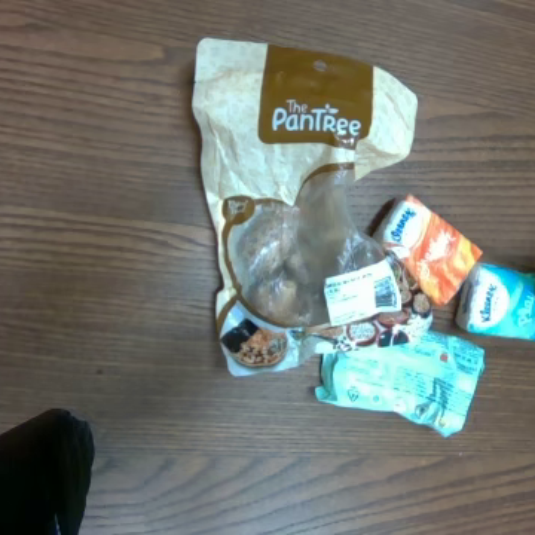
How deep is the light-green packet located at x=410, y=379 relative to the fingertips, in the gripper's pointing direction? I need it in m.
0.205 m
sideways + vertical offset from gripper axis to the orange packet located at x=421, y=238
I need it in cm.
7.8 cm to the right; 6.1 cm down
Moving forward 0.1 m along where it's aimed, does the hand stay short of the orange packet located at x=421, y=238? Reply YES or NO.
YES
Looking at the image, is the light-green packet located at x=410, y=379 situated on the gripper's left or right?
right
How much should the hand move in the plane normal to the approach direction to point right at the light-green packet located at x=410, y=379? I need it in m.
0.071 m to the right; 0.151 m down
